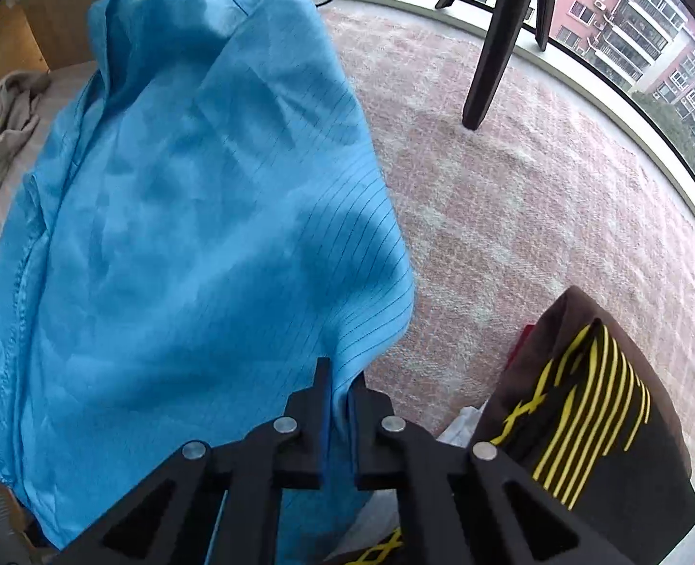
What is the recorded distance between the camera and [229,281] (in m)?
0.12

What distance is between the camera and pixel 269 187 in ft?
0.45

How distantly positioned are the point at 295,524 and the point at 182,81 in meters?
0.29

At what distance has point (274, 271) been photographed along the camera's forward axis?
12.4 centimetres

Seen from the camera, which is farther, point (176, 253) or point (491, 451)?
point (176, 253)

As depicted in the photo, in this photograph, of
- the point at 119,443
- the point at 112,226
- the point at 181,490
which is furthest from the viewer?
the point at 112,226

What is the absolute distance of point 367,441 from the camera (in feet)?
0.22

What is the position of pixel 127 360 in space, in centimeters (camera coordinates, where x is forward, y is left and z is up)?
(11.9, 11.2, -3.9)

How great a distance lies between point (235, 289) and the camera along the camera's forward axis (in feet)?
0.40

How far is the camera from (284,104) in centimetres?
14.5

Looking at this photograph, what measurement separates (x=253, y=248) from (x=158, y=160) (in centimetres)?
10.4

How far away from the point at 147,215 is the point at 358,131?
0.415ft

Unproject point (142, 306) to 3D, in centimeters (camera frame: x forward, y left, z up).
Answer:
(12.9, 10.6, -1.2)

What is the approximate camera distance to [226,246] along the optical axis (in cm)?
13.0

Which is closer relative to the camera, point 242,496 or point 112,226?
point 242,496

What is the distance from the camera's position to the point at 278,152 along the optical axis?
141 mm

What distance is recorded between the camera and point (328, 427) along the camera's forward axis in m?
0.07

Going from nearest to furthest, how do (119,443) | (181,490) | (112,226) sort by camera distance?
(181,490) < (119,443) < (112,226)

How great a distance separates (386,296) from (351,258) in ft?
0.07

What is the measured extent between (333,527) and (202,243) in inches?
5.91

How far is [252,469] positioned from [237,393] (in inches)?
2.99

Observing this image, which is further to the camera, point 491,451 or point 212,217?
point 212,217

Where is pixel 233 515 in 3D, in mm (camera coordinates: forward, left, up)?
(41, 21, -44)
